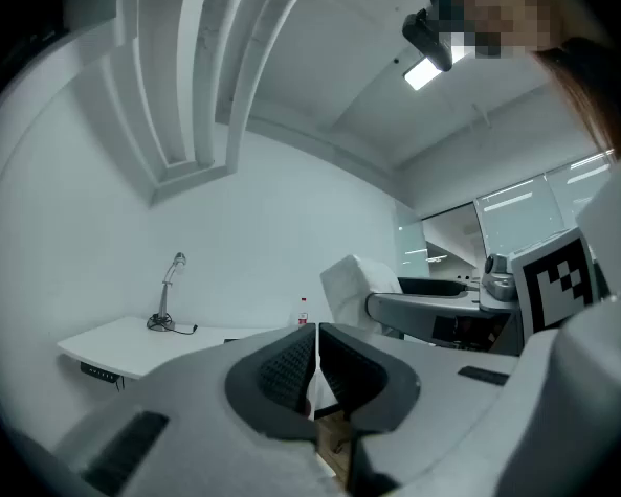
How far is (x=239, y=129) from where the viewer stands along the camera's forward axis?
761 millimetres

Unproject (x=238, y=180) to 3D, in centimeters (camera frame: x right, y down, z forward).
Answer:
(-57.5, -53.8, 113.7)

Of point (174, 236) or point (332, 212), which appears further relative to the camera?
point (332, 212)

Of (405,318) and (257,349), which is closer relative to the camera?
(257,349)

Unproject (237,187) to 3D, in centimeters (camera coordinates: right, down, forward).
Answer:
(-56.9, -46.9, 112.1)

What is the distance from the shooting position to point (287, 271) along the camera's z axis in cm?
116.2

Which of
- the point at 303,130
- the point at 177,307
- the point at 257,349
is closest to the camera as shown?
the point at 257,349

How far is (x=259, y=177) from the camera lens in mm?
1220

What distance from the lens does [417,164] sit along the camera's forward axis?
2.477m

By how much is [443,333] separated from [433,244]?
12.605 ft

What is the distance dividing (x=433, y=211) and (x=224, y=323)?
3086mm

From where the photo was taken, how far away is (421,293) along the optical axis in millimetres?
172

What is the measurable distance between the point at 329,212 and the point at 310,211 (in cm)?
20.2

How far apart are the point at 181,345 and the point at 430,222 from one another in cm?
424.6

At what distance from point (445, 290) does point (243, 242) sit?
111.3 centimetres

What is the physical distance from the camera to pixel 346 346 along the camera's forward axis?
0.077 meters

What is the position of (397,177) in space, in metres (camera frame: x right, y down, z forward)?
(1.686, -1.393, 2.676)

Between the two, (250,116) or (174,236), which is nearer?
(174,236)

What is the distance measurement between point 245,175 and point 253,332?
1.163 meters

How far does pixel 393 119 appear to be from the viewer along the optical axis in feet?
6.256

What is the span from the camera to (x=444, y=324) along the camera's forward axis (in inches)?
3.24

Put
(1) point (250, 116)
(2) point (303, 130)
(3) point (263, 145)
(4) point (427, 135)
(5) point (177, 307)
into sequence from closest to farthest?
(5) point (177, 307) → (3) point (263, 145) → (1) point (250, 116) → (2) point (303, 130) → (4) point (427, 135)

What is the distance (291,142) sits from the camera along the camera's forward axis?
1685mm
